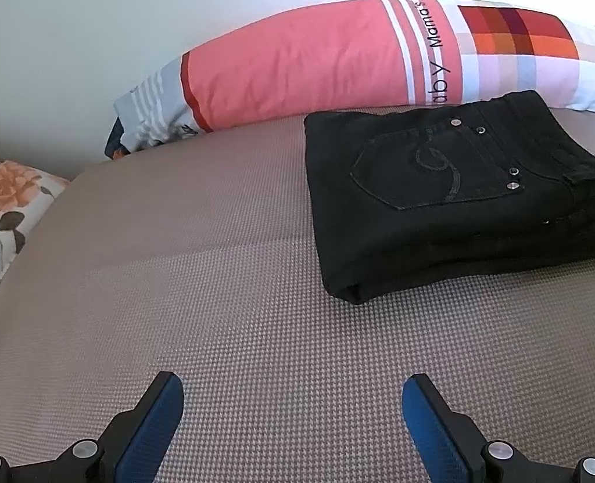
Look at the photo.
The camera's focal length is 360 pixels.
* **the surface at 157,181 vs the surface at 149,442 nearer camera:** The surface at 149,442.
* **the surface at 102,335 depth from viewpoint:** 250 mm.
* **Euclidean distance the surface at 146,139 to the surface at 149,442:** 526 mm.
